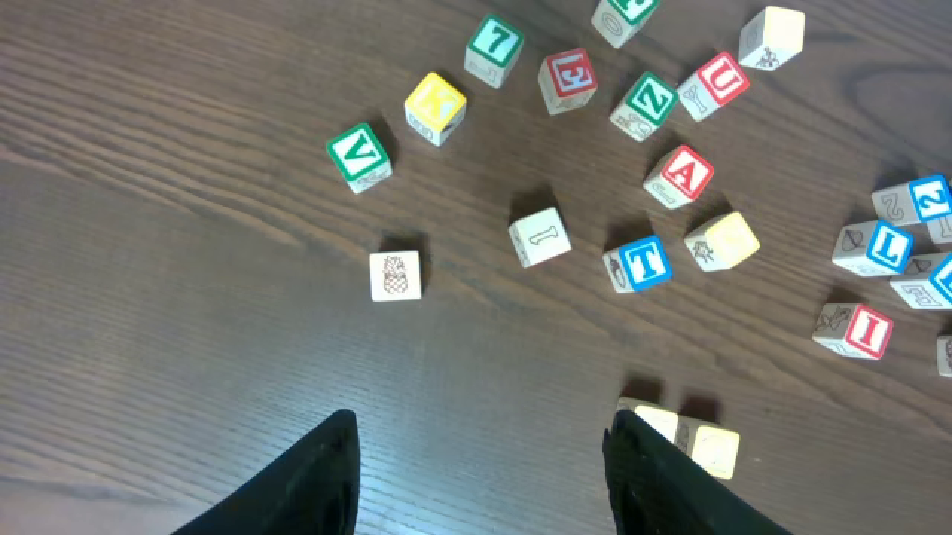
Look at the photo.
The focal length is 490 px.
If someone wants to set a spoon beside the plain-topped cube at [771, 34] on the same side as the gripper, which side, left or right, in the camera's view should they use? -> left
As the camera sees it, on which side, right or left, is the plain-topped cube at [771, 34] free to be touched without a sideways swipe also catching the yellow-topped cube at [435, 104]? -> right
